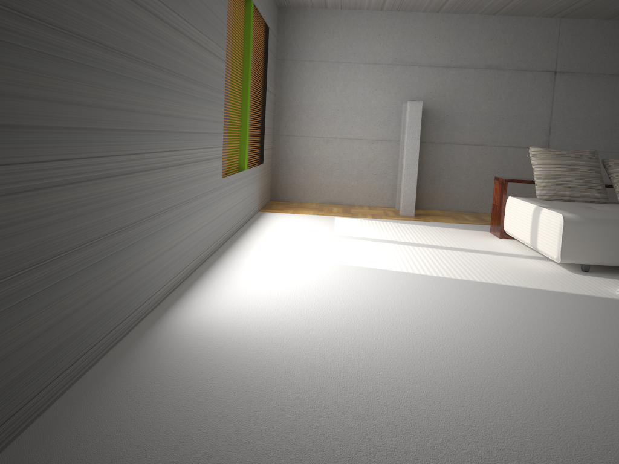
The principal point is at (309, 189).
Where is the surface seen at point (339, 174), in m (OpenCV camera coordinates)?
(0.49, -0.24, 8.81)

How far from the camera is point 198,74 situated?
3.98 metres

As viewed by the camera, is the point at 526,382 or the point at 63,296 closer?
the point at 63,296

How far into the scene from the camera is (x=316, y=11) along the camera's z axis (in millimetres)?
8574

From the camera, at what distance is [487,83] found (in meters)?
8.54

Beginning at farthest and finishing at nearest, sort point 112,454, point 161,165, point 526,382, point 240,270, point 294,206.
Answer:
1. point 294,206
2. point 240,270
3. point 161,165
4. point 526,382
5. point 112,454

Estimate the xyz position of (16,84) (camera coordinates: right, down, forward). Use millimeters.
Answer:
(-962, -343, 1755)

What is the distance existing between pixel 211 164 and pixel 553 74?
20.7 ft

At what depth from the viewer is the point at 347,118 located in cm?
871

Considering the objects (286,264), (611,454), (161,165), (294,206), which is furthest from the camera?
(294,206)

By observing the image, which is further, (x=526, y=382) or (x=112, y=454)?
(x=526, y=382)

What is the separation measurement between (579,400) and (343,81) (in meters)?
6.87

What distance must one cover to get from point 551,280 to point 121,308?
3.47 m

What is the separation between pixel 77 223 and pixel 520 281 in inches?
139

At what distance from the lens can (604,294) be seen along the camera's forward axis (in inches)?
163

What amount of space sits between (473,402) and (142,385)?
1.43 meters

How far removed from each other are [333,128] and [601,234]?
477cm

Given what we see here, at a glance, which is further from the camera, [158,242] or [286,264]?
[286,264]

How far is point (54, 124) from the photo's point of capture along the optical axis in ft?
6.58

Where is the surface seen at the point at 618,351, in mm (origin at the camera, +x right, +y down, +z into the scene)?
(1715, 905, 2970)

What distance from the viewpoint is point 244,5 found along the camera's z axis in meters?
6.06

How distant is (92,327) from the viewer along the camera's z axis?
2428 mm

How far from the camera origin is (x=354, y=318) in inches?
130
